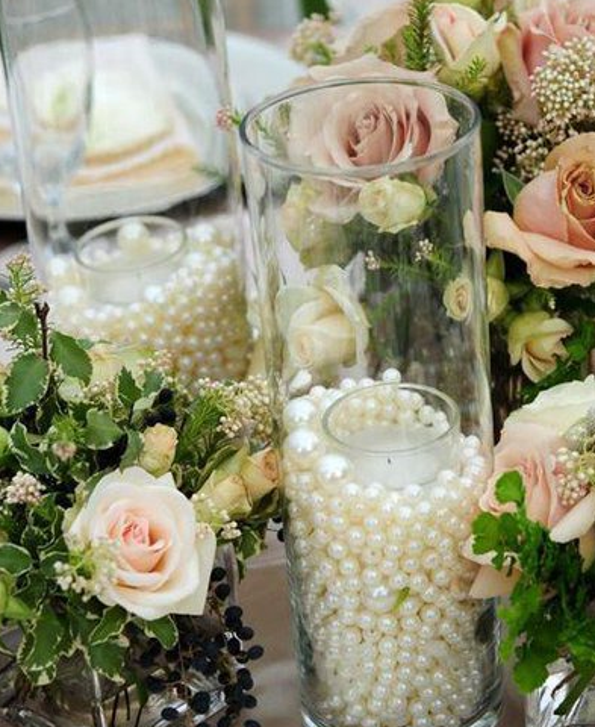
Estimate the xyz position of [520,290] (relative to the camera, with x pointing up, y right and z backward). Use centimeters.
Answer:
(4, 14, -106)

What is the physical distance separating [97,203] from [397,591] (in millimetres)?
470

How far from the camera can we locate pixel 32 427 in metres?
0.93

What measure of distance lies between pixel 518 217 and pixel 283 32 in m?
0.94

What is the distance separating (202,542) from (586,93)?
0.35 meters

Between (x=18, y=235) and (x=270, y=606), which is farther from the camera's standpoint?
(x=18, y=235)

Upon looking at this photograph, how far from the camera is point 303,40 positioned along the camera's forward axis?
1196mm

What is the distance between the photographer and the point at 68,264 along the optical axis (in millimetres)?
1216

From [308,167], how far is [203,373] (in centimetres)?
37

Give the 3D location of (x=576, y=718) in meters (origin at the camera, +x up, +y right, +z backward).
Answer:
(-0.19, 0.15, -0.93)

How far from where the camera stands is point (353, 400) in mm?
930

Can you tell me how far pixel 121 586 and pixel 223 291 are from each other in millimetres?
388

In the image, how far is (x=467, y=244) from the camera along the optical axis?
3.00 feet

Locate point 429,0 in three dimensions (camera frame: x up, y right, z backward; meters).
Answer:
(0.22, 0.08, -1.07)

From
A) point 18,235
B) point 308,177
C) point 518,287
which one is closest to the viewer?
point 308,177

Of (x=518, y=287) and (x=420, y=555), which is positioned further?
(x=518, y=287)

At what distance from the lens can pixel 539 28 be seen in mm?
1039

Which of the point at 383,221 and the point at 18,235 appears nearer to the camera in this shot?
the point at 383,221

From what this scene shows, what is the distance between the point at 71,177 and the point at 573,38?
0.40 meters

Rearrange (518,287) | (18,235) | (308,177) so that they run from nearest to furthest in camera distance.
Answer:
(308,177)
(518,287)
(18,235)

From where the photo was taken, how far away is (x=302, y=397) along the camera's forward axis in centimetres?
93

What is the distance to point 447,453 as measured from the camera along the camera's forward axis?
92 cm

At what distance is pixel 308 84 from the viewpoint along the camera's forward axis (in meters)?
0.99
